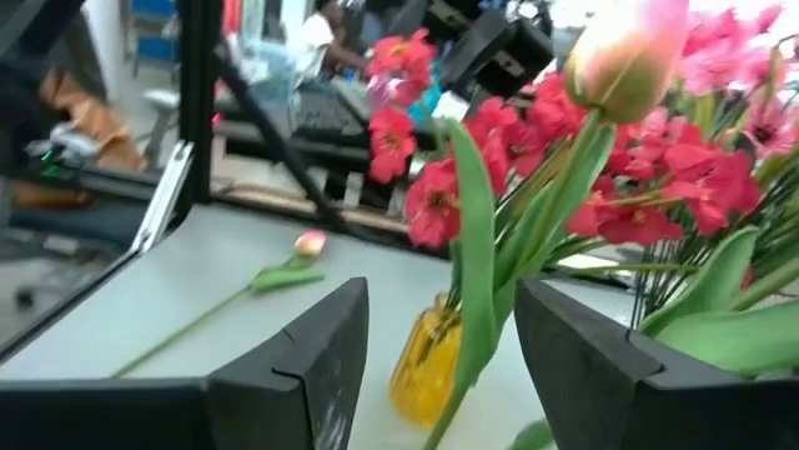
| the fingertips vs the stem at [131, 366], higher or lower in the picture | higher |
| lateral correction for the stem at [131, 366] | left |
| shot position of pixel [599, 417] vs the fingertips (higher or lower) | lower |
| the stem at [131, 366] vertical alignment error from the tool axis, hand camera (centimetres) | down: 17 |
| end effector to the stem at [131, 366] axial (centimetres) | 17 |
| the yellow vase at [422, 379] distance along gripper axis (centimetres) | 18 |
